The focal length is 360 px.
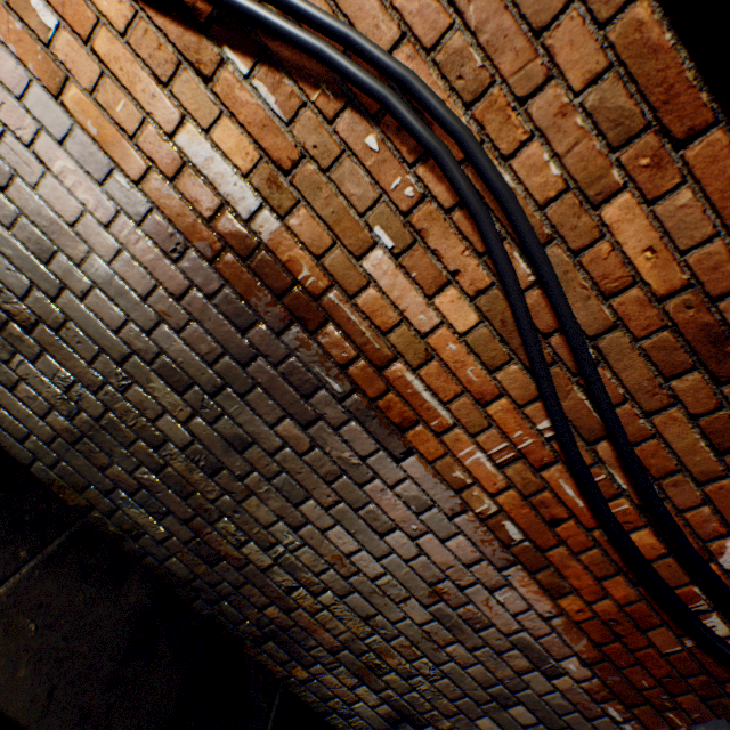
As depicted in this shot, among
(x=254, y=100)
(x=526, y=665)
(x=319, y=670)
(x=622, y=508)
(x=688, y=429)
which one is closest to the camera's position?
(x=254, y=100)

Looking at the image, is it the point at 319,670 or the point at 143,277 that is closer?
the point at 143,277

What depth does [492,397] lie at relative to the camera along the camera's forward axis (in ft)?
3.93

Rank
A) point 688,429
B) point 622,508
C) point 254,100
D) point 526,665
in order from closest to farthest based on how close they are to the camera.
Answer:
point 254,100 → point 688,429 → point 622,508 → point 526,665

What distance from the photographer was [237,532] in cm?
156

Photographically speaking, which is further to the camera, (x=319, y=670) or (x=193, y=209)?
(x=319, y=670)

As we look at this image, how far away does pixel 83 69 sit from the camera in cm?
105

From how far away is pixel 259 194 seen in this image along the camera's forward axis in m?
1.09

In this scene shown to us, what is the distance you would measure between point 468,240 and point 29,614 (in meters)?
1.97

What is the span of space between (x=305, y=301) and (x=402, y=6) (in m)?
0.77

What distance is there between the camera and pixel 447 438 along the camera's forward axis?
1.28 m

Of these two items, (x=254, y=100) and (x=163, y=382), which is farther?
(x=163, y=382)

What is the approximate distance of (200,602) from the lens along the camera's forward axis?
172 cm

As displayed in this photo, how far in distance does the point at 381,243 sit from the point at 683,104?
74 centimetres

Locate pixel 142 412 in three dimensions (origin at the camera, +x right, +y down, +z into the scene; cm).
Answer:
(-87, 18, 142)

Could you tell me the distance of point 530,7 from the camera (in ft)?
2.63

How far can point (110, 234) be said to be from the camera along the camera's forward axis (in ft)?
3.94

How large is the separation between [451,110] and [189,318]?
101cm

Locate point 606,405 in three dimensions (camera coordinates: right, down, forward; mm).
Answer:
(705, 118, 1067)

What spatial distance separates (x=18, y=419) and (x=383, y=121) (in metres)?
1.79

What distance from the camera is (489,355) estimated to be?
1148 millimetres

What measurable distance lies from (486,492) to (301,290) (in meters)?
0.97

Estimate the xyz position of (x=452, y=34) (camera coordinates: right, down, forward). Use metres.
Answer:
(0.21, -0.78, 0.86)
